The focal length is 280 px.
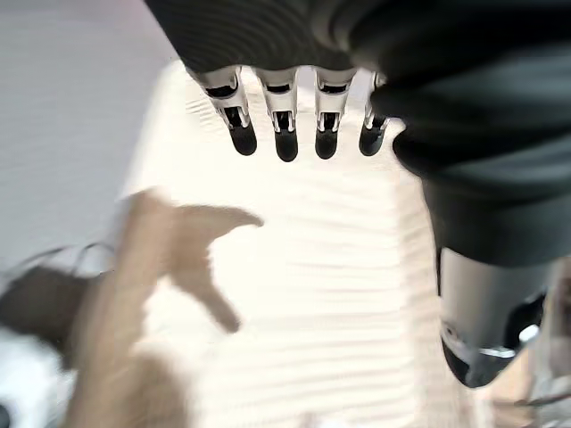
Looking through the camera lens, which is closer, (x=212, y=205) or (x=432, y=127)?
(x=432, y=127)

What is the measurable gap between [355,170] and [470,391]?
0.854 feet

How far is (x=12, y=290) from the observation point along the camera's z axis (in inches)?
8.35

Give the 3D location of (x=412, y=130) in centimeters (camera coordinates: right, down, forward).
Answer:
(2.7, -2.2, 6.2)

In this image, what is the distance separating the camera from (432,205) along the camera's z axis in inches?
2.77

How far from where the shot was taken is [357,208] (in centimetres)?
33.4

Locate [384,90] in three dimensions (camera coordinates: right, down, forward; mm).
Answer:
(21, -32, 64)

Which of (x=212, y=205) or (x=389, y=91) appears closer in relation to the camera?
(x=389, y=91)

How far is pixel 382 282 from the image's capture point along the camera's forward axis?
1.050 feet

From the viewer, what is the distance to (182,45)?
2.88 inches

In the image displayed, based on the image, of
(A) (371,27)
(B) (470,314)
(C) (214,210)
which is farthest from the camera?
(C) (214,210)

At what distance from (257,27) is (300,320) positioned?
9.91 inches

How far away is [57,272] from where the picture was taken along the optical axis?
0.226 m

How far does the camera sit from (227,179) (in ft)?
0.930

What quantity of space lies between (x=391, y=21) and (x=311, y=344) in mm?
269

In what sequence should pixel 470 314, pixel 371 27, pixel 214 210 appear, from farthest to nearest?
pixel 214 210
pixel 470 314
pixel 371 27

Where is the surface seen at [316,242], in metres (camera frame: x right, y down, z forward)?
(0.027, 0.014, 0.303)

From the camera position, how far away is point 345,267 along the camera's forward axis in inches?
12.13

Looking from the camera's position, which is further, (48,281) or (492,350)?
(48,281)

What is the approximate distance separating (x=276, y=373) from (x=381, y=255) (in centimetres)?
17.3

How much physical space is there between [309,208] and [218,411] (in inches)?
8.18

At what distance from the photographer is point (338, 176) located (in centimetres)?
33.5

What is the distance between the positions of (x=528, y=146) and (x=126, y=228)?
0.766 feet
